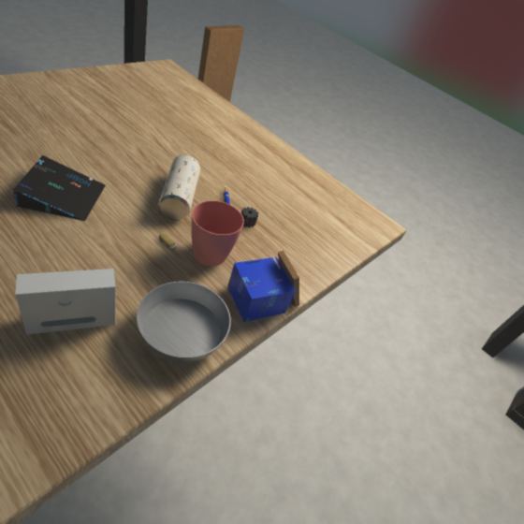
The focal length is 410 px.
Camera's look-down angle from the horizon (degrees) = 44
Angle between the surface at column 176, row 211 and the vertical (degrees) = 0
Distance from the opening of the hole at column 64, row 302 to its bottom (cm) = 0.3
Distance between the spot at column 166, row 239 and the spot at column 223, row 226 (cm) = 9.3
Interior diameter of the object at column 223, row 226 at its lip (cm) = 7.6
